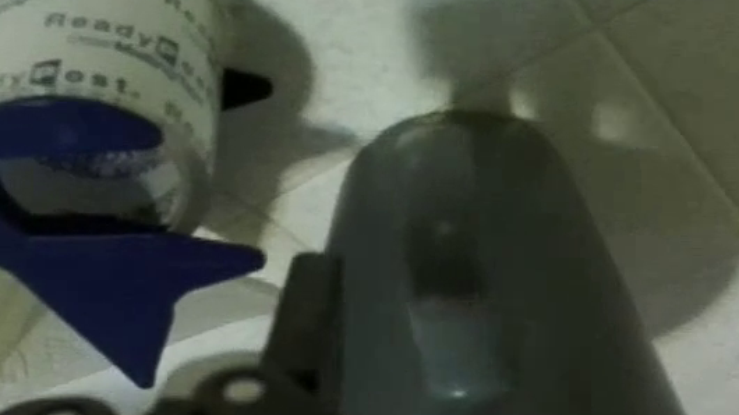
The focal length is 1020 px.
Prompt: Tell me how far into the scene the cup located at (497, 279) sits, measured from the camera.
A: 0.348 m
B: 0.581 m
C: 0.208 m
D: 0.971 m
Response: C: 0.208 m

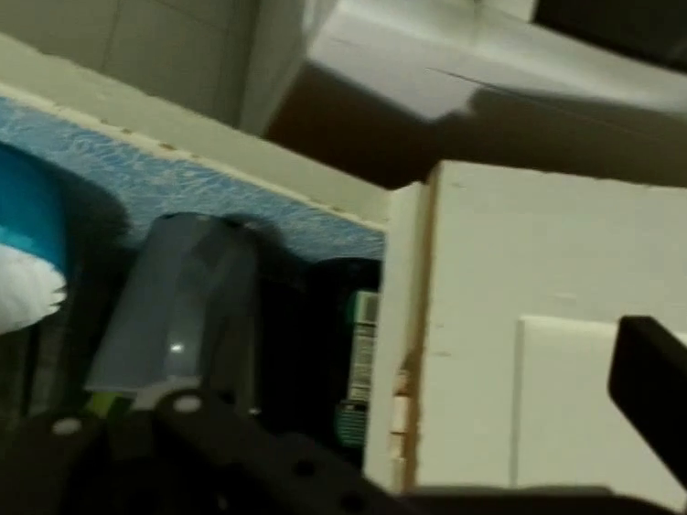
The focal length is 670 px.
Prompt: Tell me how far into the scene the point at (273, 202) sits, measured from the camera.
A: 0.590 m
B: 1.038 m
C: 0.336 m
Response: C: 0.336 m

